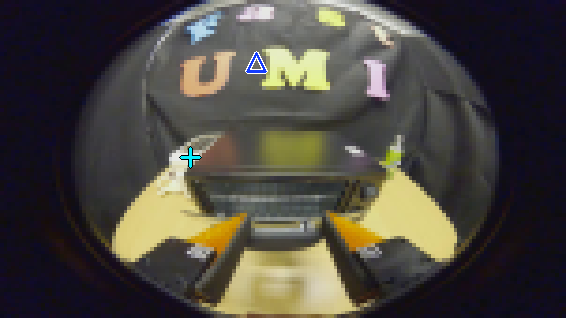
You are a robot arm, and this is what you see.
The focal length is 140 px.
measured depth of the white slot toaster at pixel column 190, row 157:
0.298 m
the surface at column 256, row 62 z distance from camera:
0.576 m
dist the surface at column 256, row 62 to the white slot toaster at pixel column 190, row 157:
0.667 m
